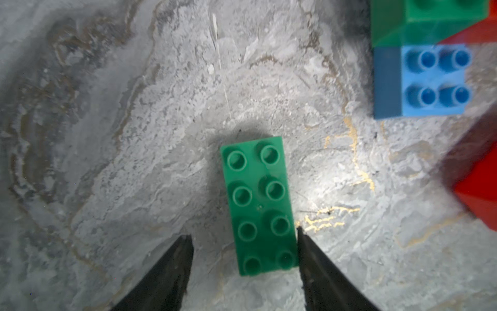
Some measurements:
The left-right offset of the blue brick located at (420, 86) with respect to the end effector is 9cm to the right.
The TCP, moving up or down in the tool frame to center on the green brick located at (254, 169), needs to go 4cm up.
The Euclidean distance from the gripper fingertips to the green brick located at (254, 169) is 4cm.
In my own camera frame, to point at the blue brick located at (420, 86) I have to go up.
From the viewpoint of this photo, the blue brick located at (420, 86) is 9cm away.
